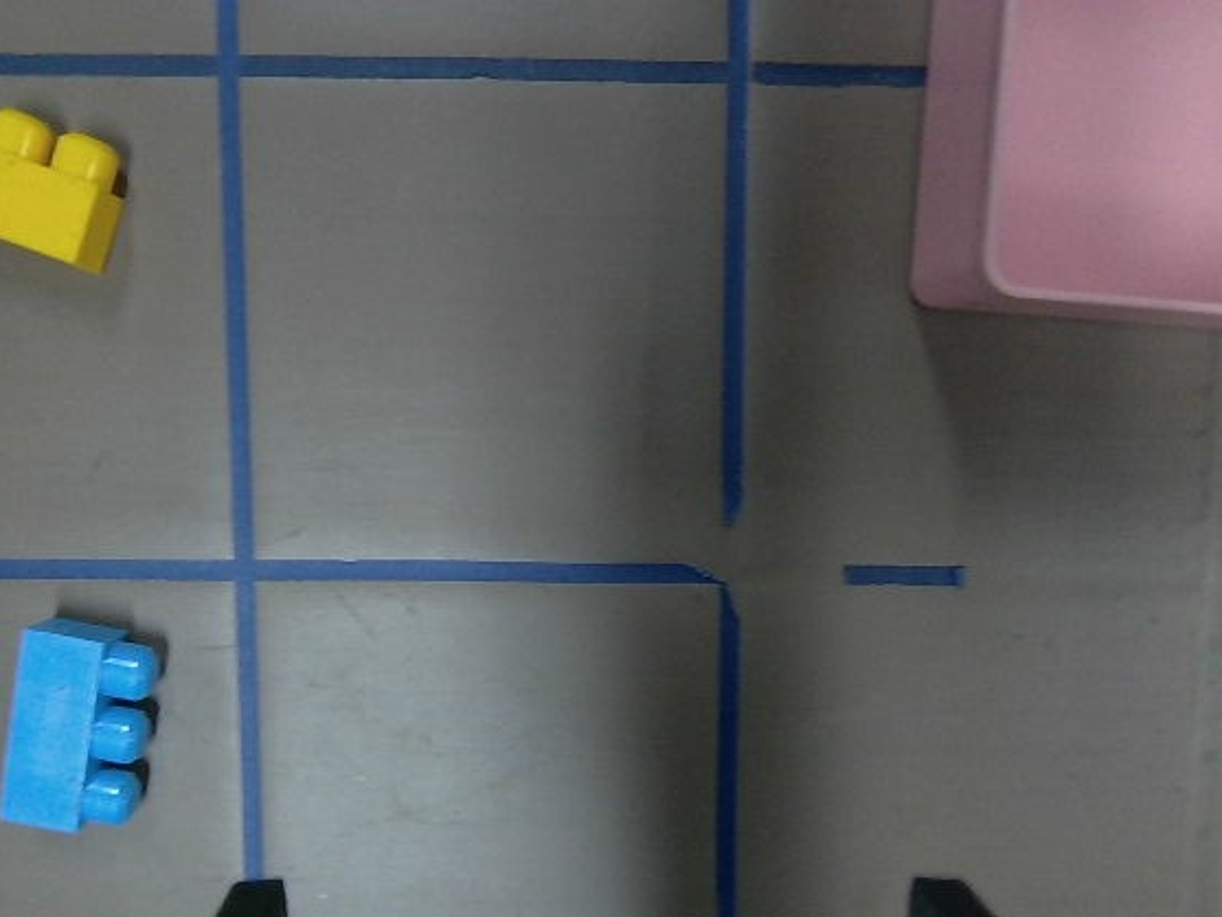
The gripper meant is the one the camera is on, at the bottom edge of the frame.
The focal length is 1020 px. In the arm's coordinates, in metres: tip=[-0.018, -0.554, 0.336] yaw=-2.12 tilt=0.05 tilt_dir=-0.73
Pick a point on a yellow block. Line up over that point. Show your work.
Yellow block: at (29, 191)
Going straight down, the gripper lands at: (550, 603)
Error right in the image ~ -0.228 m
Error up in the image ~ 0.195 m
Image right, in the arm's axes = (cos(yaw), sin(yaw)) = (cos(-2.12), sin(-2.12)) = (-0.522, -0.853)
Image up, in the arm's axes = (-sin(yaw), cos(yaw)) = (0.853, -0.522)
Move = error right * image right + error up * image up = -0.228 * (-0.522, -0.853) + 0.195 * (0.853, -0.522) = (0.285, 0.093) m
Goal = tip + move = (-0.018, -0.554) + (0.285, 0.093) = (0.267, -0.461) m
Length of the move = sqrt(0.285**2 + 0.093**2) = 0.300 m
Already lined up (within 0.02 m)? 0.300 >= 0.02, so no
